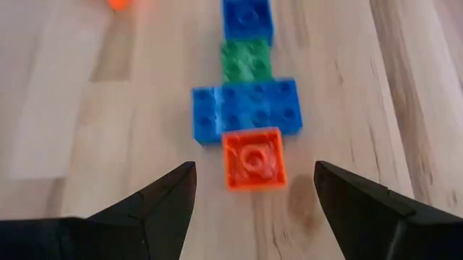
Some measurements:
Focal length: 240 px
> With scissors working up from the picture's bottom, which of the longer blue brick seen at (246, 108) or the orange cube seen at (252, 159) do they reach first?
The orange cube.
> Turn the image a quarter turn counterclockwise. Which of the orange cube seen at (252, 159) or the longer blue brick seen at (246, 108) would then be further right?
The orange cube.
